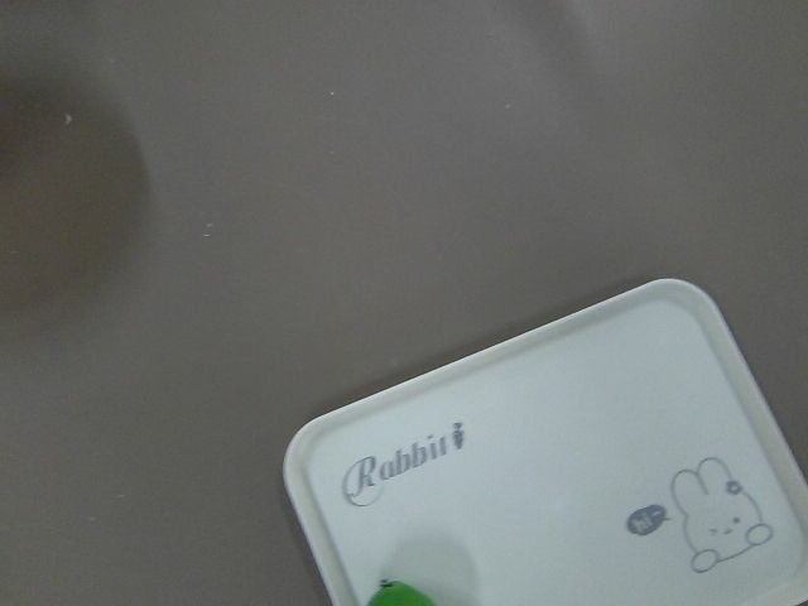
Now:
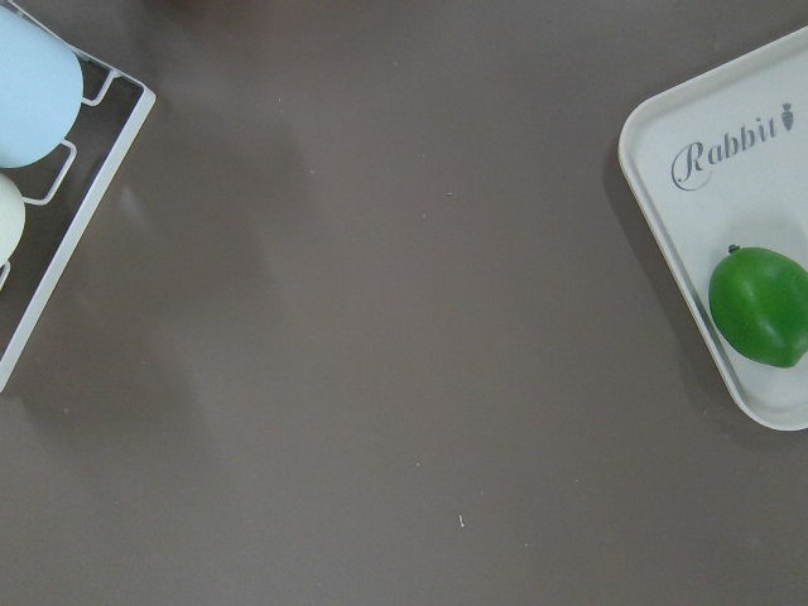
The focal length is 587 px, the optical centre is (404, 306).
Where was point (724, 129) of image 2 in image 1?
[397, 445]
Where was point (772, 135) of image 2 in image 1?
[442, 453]
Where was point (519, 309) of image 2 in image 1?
out of view
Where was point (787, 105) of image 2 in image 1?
[458, 423]
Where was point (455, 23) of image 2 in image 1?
[143, 324]
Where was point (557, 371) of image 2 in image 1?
out of view
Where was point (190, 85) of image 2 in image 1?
out of view
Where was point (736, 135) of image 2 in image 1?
[409, 452]
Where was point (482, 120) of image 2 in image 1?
[161, 425]
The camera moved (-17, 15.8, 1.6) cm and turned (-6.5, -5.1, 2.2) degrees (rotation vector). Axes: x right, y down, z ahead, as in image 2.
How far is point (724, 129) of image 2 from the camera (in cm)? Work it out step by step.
Same point in image 1: (397, 445)
Lens distortion: small
With the camera's turn undone = (397, 445) rotated by (6.5, 5.1, -2.2) degrees = (453, 376)
Shift in x = 453 - 724 = -271 px
Pixels from centre = 453 - 404 = 49 px
Depth = (focal length * move right - pixels from centre * move ahead) / shift = (587 * (-17) - 49 * 1.6) / (-271) = (-9979 - 78.4) / (-271) = -10057.4 / (-271) = 37.1 cm
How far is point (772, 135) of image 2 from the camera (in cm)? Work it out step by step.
Same point in image 1: (442, 453)
Lens distortion: small
With the camera's turn undone = (442, 453) rotated by (6.5, 5.1, -2.2) degrees = (498, 382)
Shift in x = 498 - 772 = -274 px
Pixels from centre = 498 - 404 = 94 px
Depth = (focal length * move right - pixels from centre * move ahead) / shift = (587 * (-17) - 94 * 1.6) / (-274) = (-9979 - 150.4) / (-274) = -10129.4 / (-274) = 37.0 cm
